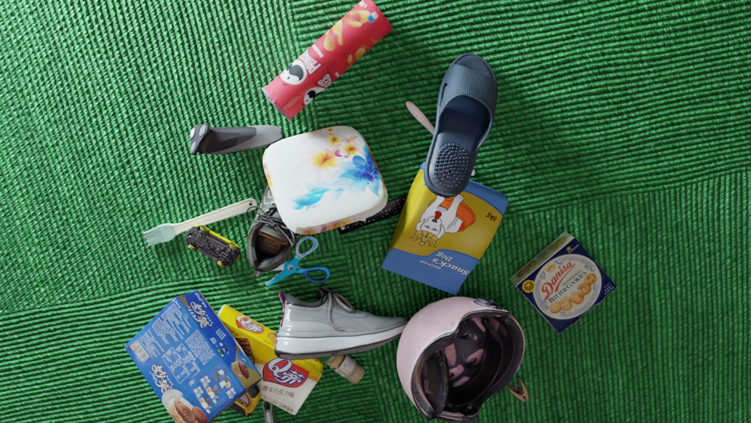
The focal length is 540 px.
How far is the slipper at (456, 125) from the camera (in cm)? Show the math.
Edge pixels: (475, 54), (449, 197)
Physical size across the line of sight ~ 23.7 cm
Apparent size = sqrt((475 - 449)**2 + (197 - 54)**2) = 145 px
Depth = focal length * physical size / apparent size = 540 * 23.7 / 145 = 88.3 cm
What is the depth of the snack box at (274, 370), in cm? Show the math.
Edge pixels: (217, 314), (319, 379)
Physical size across the line of sight ~ 23.4 cm
Apparent size = sqrt((319 - 217)**2 + (379 - 314)**2) = 121 px
Depth = focal length * physical size / apparent size = 540 * 23.4 / 121 = 104.4 cm
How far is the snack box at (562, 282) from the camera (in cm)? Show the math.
Edge pixels: (537, 253), (587, 312)
Physical size across the line of sight ~ 14.8 cm
Apparent size = sqrt((587 - 537)**2 + (312 - 253)**2) = 77 px
Depth = focal length * physical size / apparent size = 540 * 14.8 / 77 = 103.8 cm
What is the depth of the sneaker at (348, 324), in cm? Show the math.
Edge pixels: (277, 333), (407, 322)
Physical size across the line of sight ~ 24.7 cm
Apparent size = sqrt((407 - 277)**2 + (333 - 322)**2) = 130 px
Depth = focal length * physical size / apparent size = 540 * 24.7 / 130 = 102.6 cm
